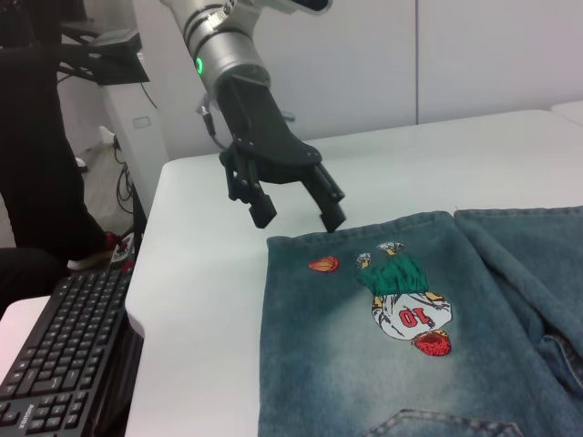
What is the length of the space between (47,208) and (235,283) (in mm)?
1201

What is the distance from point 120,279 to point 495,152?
1.882ft

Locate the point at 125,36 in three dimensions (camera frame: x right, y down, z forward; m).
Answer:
(-0.468, -0.497, 1.511)

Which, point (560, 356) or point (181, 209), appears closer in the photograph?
point (560, 356)

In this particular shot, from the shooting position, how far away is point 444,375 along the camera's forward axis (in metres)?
0.364

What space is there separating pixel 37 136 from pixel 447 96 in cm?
105.7

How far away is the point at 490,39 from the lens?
2.612ft

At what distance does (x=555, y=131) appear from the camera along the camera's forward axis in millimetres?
744

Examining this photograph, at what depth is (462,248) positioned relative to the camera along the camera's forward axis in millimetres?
482

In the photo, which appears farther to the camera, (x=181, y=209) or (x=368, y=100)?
(x=368, y=100)

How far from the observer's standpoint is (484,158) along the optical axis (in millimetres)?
686

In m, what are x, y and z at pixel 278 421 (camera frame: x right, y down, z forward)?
(-0.012, 0.127, 0.349)

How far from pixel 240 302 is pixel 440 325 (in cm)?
16.4

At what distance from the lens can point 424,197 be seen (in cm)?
60.8

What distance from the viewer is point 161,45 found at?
2.513 ft

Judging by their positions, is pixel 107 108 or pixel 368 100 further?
pixel 107 108

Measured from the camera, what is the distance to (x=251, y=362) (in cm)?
40.0

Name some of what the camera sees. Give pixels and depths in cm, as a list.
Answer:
- keyboard (60, 364): 68.5 cm
